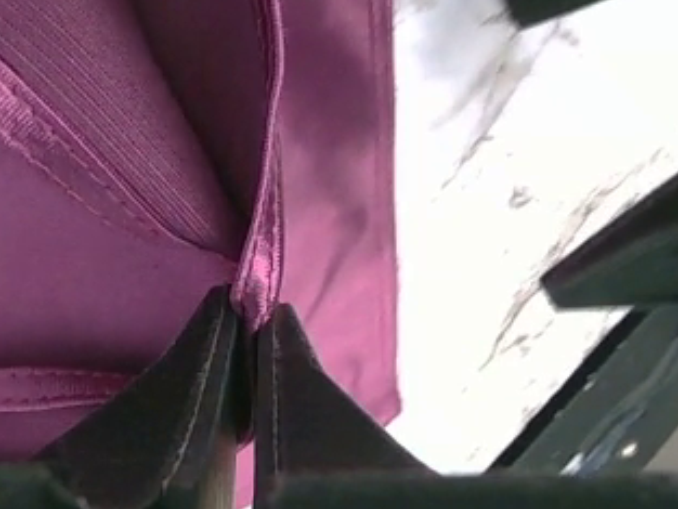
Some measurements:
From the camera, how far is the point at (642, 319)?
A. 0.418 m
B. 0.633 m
A.
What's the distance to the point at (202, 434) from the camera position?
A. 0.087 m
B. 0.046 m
A.
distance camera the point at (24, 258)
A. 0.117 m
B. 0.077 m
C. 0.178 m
C.
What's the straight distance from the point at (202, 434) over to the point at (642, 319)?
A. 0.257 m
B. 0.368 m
B.
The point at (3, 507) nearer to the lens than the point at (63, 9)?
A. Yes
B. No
A.
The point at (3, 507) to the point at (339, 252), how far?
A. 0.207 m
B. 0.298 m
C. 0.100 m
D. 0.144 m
A.
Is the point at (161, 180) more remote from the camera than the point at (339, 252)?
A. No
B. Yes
A.
